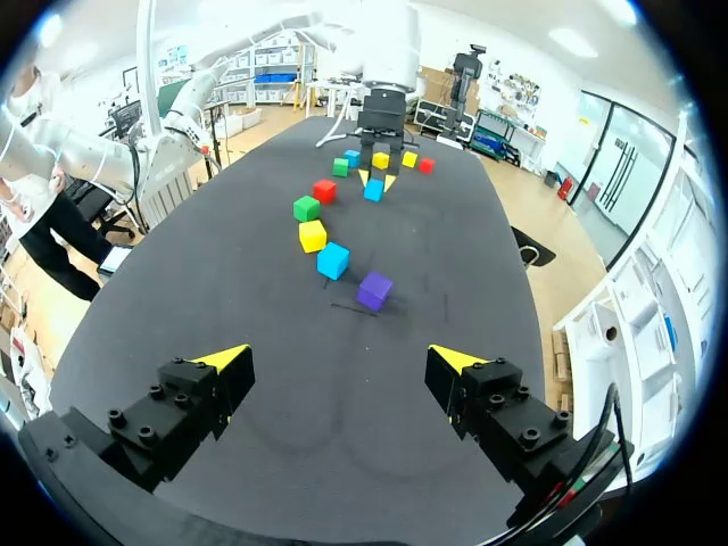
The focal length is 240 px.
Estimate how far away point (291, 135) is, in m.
0.645
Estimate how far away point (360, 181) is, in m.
0.484
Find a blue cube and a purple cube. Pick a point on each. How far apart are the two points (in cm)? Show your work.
Blue cube: pixel (332, 262), depth ~ 29.4 cm
Purple cube: pixel (375, 287), depth ~ 27.0 cm
Offset across the image ~ 5.8 cm
Depth offset = 29.4 - 27.0 = 2.4 cm
Straight-line distance = sqrt(offset across the image**2 + depth offset**2) = sqrt(5.8**2 + 2.4**2) = 6.3 cm
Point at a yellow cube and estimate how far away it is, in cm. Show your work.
Position in the image: (312, 233)
Edge pixels: (310, 222), (315, 250)
Size in pixels = sqrt((315 - 310)**2 + (250 - 222)**2) = 28 px
Actual size ~ 3.9 cm
Depth = focal length * actual size / size in pixels = 240 * 3.9 / 28 = 33.4 cm
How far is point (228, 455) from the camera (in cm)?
15.3
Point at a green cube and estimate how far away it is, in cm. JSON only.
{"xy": [307, 207], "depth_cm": 36.0}
